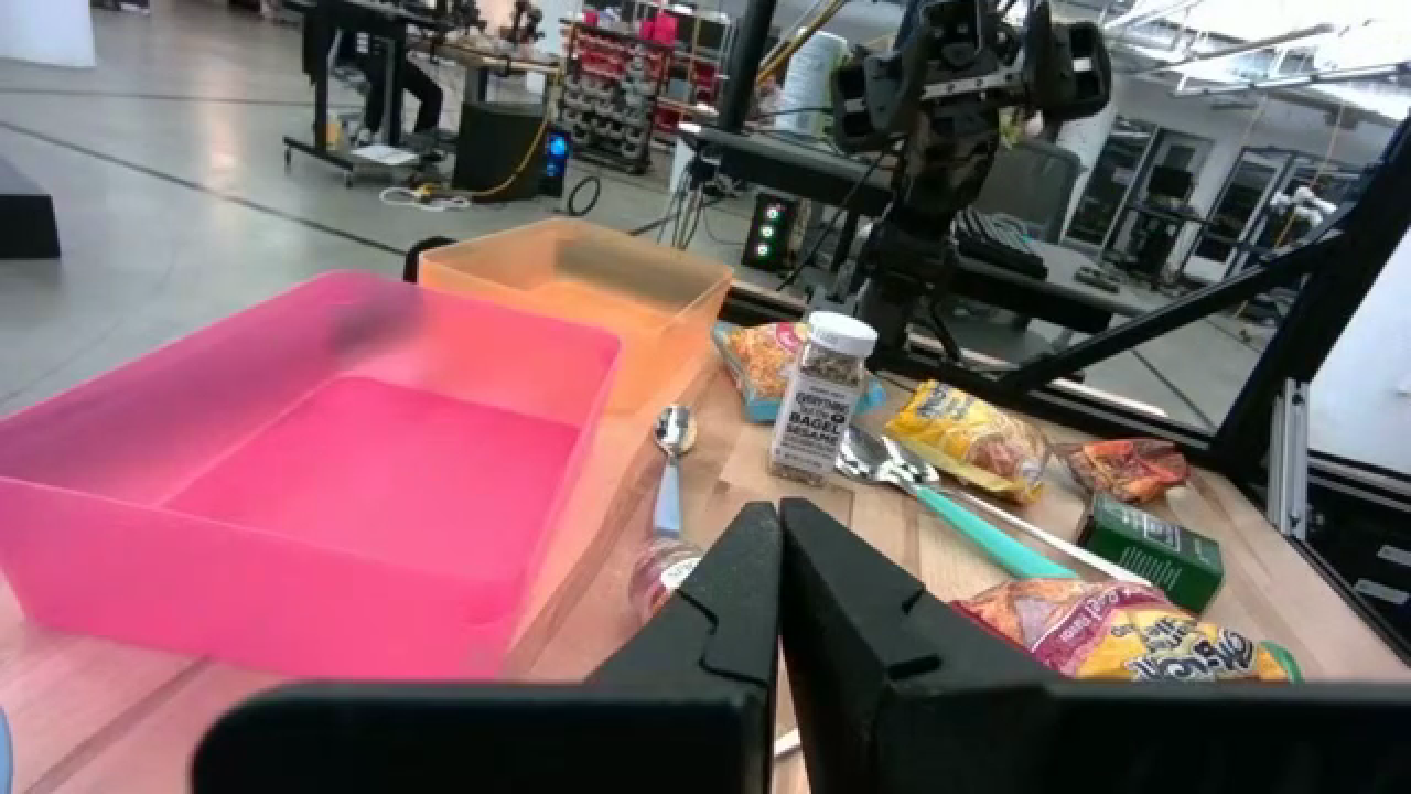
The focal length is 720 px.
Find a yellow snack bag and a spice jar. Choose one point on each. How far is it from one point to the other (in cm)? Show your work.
Yellow snack bag: at (986, 448), depth ≈ 52.2 cm
Spice jar: at (830, 373), depth ≈ 44.8 cm
Gap across the image ≈ 13.7 cm
Depth gap = 52.2 − 44.8 = 7.4 cm
Distance = √(gap across the image² + depth gap²) = √(13.7² + 7.4²) = 15.6 cm
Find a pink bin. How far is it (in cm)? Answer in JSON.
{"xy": [281, 495], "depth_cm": 34.4}
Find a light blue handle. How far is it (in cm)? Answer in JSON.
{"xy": [1021, 561], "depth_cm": 43.0}
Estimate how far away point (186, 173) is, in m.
3.794
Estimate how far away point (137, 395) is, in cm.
30.2
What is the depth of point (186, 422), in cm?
33.5
